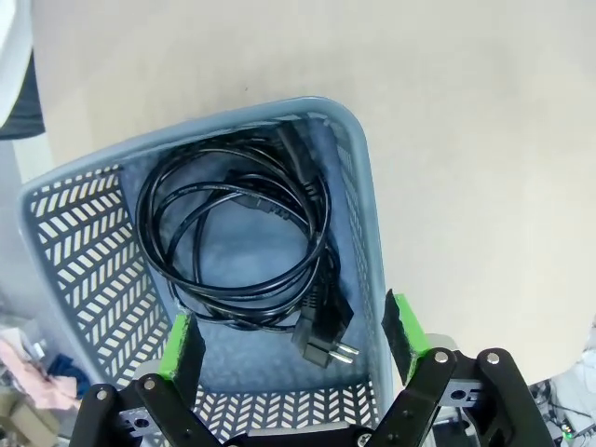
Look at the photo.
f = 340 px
> Tell me how far into the scene the chunky plug at (326, 337) sits, measured from the camera. (in cm)
28.9
> Tell me how far into the scene the point at (35, 353) sits, measured from the camera. (in cm)
158.9
> Tell me how far into the scene the point at (105, 413) sits, measured from the camera. (in cm)
7.7
> Tell me how far into the scene the point at (537, 363) sits, measured from the camera. (in cm)
33.3
> Tell me how far into the scene the point at (37, 103) sits, measured from the camera. (in cm)
27.5
> Tell me how far into the scene the point at (300, 403) sits, measured from the camera. (in cm)
34.4
